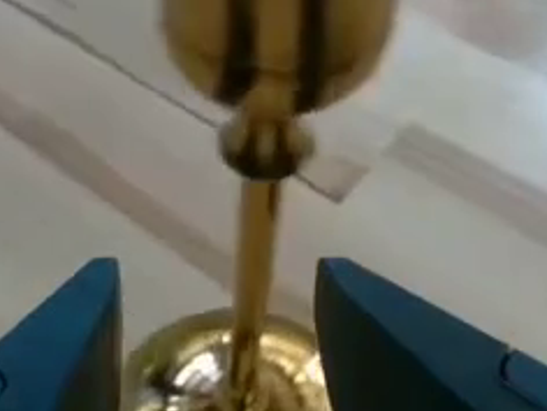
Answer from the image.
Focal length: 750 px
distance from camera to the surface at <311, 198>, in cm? Roughly 23.6 centimeters from the viewpoint.
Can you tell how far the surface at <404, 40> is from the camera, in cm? 27.8 centimeters from the camera.
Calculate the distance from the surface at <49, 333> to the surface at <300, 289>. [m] 0.142 meters
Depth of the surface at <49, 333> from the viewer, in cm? I'd say 7.8 centimeters.
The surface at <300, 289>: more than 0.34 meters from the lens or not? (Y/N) N
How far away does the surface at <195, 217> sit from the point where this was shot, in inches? Looks like 9.0 inches.
